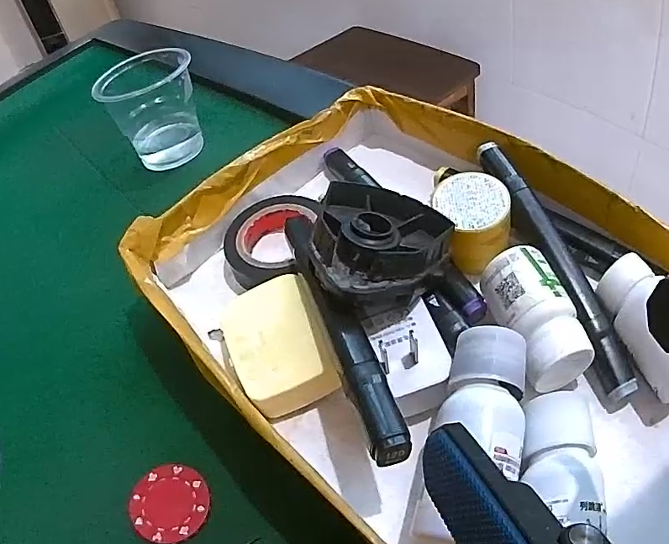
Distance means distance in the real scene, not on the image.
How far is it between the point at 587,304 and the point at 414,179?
5.34 inches

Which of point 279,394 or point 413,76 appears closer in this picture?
point 279,394

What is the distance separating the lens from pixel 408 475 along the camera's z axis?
0.644 feet

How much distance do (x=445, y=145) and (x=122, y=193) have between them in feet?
0.78

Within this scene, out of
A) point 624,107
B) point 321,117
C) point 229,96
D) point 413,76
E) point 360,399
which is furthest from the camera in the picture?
point 413,76

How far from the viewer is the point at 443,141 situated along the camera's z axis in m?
0.30

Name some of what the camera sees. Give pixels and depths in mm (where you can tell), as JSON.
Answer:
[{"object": "black tape roll", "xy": [266, 242], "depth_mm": 292}, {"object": "clear plastic cup", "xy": [150, 108]}, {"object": "red poker chip", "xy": [169, 507], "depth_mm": 200}, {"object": "yellow block", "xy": [278, 347], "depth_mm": 222}]

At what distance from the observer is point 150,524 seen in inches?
7.71

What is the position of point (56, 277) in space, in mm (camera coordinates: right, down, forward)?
(-186, 4, 313)

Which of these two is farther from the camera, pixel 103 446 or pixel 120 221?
pixel 120 221

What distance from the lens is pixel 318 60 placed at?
3.500ft

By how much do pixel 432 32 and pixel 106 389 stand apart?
41.12 inches

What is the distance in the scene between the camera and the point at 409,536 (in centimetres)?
18.0

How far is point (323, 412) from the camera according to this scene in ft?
0.72

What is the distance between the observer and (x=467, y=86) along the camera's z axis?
988 mm

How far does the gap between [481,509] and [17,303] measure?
0.32 meters

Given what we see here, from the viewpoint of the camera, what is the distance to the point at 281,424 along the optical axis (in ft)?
0.72

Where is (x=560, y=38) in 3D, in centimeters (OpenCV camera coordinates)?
(44.4, -42.0, 83.2)
